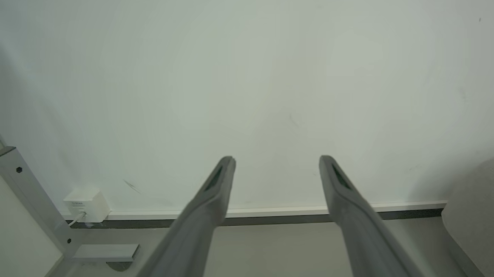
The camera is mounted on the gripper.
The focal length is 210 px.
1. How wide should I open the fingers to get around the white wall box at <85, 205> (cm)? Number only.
10.2
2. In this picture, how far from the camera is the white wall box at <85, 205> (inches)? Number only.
22.2
